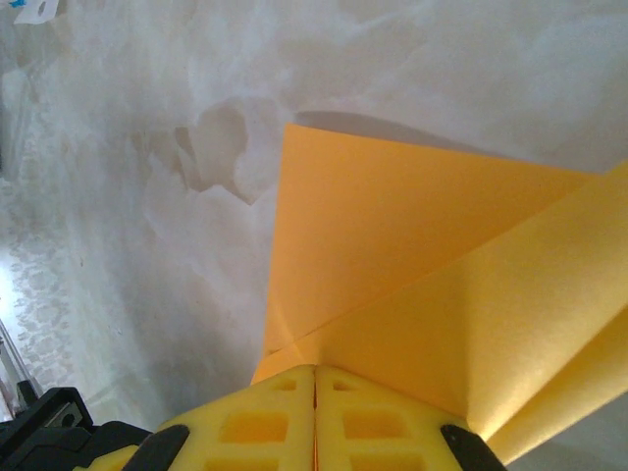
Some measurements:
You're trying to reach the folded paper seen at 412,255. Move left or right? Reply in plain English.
My answer: right.
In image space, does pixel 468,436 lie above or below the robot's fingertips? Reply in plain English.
Pixel 468,436 appears below the robot's fingertips in the image.
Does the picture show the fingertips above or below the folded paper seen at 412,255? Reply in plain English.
The fingertips appear below the folded paper seen at 412,255 in the picture.
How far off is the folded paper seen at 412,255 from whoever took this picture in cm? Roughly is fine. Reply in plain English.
It's about 7 centimeters away.
